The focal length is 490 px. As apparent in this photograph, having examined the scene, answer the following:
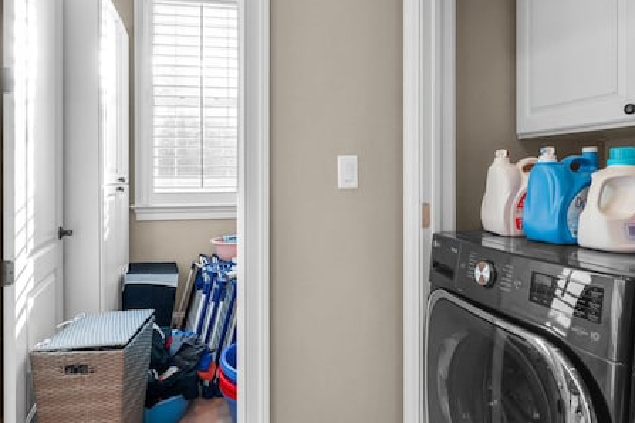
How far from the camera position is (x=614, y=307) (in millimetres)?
971

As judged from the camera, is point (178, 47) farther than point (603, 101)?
Yes

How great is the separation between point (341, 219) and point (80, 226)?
1.34m

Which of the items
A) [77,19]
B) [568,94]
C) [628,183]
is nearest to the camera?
[628,183]

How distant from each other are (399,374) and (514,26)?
1.35 m

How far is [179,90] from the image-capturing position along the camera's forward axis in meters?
3.47

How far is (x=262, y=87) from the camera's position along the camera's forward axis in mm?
1574

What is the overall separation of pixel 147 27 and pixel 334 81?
2292 millimetres

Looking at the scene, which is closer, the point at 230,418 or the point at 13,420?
the point at 13,420

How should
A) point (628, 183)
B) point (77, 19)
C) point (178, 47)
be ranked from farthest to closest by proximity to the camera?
1. point (178, 47)
2. point (77, 19)
3. point (628, 183)

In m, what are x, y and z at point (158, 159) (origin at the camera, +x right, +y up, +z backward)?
(-1.15, 0.38, -3.46)

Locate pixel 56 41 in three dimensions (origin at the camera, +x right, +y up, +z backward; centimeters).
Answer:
(-116, 75, -207)

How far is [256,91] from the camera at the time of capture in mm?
1575

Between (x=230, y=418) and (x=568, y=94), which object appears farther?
(x=230, y=418)

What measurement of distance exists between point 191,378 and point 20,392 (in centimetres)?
96

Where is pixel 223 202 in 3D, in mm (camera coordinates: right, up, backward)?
(-698, 70, -3583)

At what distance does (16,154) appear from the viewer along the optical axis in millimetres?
1551

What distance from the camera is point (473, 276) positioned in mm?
1382

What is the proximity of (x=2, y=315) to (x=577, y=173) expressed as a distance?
1853 millimetres

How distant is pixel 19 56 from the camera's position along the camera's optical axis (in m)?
1.58

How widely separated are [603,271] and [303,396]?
1.04 m

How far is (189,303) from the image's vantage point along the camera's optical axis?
3.41 metres

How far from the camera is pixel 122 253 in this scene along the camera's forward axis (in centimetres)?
309
